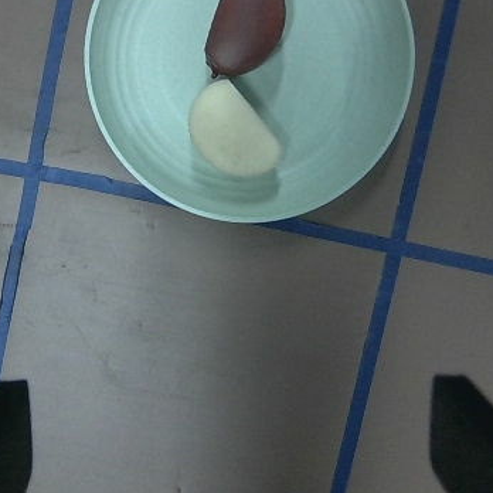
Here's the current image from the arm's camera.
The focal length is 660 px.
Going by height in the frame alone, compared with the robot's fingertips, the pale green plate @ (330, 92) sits higher.
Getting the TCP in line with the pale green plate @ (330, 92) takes 3.4 inches right and 2.8 inches up.
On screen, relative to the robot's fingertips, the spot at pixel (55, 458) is lower.
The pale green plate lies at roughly 16.6 inches from the camera.
